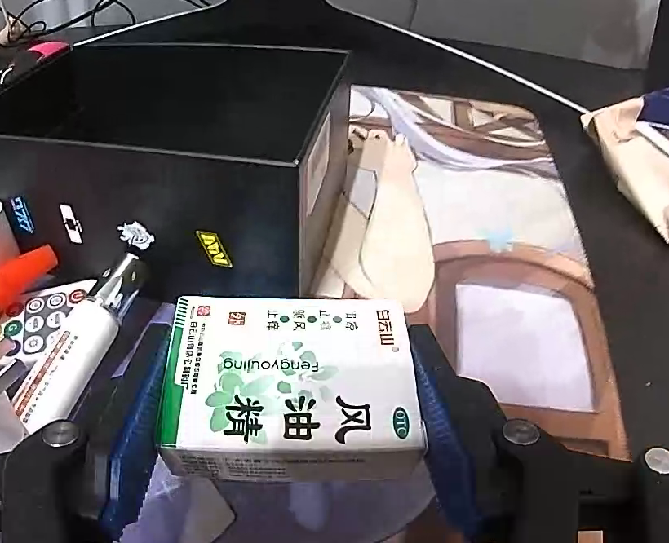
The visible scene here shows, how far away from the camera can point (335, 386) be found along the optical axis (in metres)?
0.103

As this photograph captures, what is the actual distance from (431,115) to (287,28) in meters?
0.239

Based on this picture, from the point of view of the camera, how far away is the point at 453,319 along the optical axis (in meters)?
0.200

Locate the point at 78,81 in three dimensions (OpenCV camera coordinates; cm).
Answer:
(-15.4, -11.3, 25.8)

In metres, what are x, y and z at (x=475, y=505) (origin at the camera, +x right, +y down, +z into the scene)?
(0.023, 0.037, 0.071)

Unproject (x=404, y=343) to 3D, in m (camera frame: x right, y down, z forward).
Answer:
(0.016, 0.016, 0.111)

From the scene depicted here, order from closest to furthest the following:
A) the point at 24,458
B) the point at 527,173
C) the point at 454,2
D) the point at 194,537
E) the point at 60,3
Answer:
the point at 24,458
the point at 194,537
the point at 527,173
the point at 454,2
the point at 60,3

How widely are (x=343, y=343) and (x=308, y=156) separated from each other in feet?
0.231

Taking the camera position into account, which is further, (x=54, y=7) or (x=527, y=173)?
(x=54, y=7)

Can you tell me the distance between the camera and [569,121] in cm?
35.0

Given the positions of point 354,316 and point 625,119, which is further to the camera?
point 625,119

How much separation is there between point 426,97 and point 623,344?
0.246 meters

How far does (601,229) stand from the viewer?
251mm

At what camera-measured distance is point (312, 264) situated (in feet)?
0.651

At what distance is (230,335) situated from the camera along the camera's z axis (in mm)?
111

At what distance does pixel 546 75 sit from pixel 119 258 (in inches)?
16.67

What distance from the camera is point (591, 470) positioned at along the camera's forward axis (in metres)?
0.077

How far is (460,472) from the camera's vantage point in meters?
0.079

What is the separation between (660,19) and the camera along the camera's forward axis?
0.351 m

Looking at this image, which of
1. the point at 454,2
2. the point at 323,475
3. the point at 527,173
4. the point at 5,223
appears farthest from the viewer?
the point at 454,2

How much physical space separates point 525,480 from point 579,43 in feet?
1.932

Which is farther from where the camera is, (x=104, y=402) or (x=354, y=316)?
(x=354, y=316)

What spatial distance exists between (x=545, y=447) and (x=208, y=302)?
0.081m
